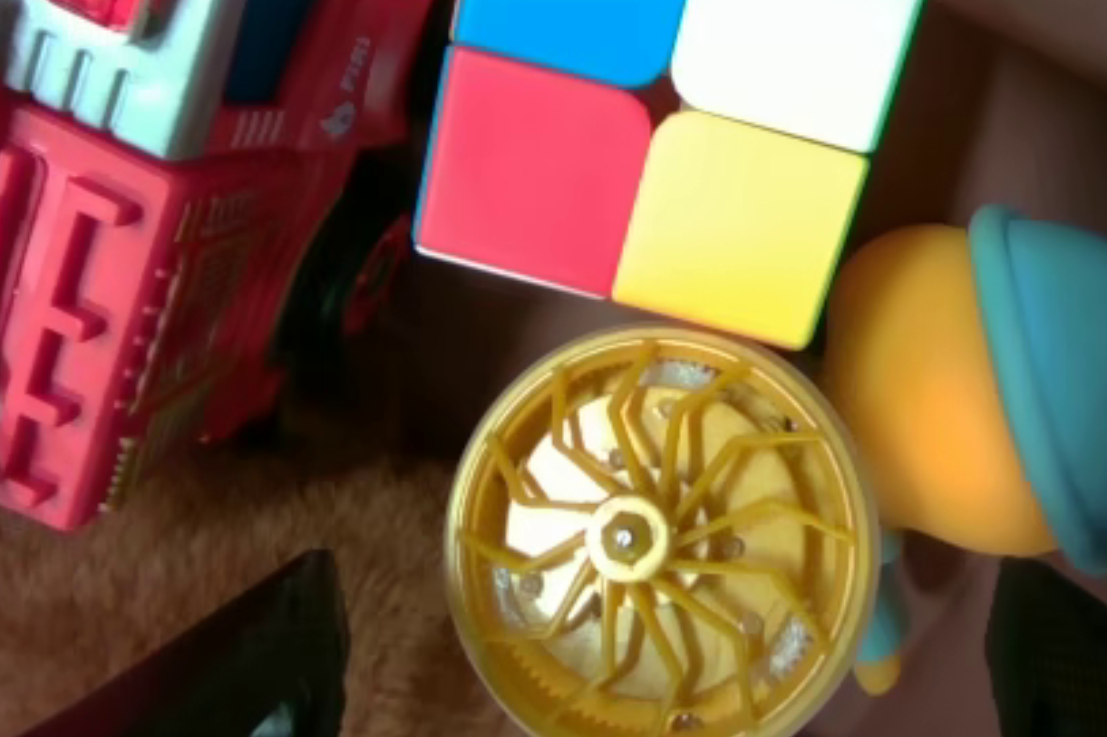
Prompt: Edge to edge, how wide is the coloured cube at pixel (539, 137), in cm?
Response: Just about 2.4 cm.

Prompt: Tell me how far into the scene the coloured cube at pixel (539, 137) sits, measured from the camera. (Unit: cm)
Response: Roughly 10.0 cm from the viewpoint.

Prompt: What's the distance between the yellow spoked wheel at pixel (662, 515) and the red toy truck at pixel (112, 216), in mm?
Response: I'd say 66 mm.

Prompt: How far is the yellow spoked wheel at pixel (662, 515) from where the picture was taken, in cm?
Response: Looks like 10.1 cm.

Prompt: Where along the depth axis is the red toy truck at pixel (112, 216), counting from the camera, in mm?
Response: Somewhere near 87 mm.

